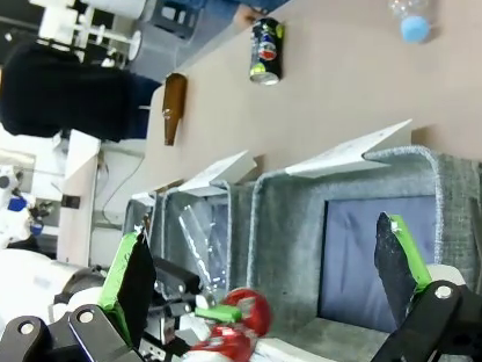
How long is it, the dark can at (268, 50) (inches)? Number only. 4.7
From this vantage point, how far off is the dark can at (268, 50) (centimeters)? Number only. 71.9
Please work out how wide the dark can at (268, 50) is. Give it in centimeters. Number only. 5.6
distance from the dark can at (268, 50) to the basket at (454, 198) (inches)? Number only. 18.5
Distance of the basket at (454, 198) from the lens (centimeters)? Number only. 31.6
